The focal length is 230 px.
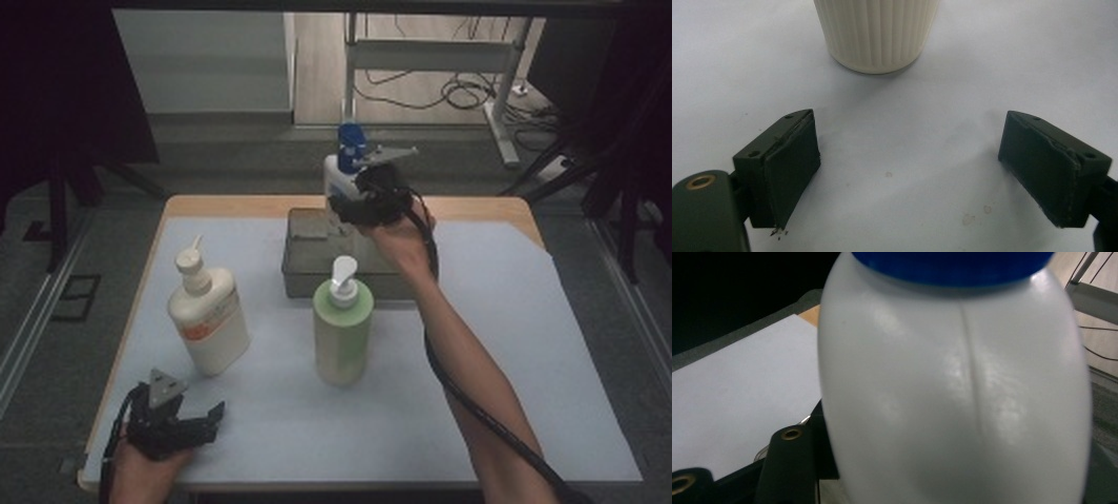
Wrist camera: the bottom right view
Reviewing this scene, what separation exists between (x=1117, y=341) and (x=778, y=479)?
6.826 feet

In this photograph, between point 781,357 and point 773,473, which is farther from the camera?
point 781,357

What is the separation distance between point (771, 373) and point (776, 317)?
4.120 ft

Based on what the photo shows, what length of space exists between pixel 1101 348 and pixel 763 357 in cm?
185.0

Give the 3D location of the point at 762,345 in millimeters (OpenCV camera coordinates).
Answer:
(-223, -54, 386)

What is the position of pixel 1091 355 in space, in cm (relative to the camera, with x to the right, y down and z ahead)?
(120.0, -13.6, 138.5)

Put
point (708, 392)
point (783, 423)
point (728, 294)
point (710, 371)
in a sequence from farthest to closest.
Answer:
point (728, 294) > point (710, 371) > point (708, 392) > point (783, 423)

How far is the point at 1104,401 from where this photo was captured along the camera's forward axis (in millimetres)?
1154

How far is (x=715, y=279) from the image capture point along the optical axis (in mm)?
1088

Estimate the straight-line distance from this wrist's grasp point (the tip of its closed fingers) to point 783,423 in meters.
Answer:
0.245

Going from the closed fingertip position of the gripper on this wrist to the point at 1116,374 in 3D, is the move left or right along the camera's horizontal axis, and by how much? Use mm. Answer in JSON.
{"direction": "right", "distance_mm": 1248}

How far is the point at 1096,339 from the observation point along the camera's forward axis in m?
1.487

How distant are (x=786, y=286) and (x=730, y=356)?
1173 millimetres

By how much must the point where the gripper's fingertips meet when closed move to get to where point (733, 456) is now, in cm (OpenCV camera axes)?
(-19.7, 8.6, 15.3)

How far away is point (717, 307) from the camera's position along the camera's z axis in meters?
1.158

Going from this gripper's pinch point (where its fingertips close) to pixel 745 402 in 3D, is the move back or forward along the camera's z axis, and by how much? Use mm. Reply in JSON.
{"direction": "forward", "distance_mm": 200}

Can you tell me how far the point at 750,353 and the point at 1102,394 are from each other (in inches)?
61.27

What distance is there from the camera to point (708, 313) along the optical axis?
3.756 ft

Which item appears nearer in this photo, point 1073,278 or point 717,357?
point 717,357

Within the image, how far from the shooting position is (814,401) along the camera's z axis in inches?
12.60

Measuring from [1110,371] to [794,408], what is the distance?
169.5 centimetres

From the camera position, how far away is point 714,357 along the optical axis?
1.190ft

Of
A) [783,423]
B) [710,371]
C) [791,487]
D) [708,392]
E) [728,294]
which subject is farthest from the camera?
[728,294]

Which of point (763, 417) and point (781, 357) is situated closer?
point (763, 417)

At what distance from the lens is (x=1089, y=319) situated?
1.639 metres

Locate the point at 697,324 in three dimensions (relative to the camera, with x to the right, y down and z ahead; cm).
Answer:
(-99.2, -26.6, 114.4)

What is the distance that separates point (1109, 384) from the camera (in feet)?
4.035
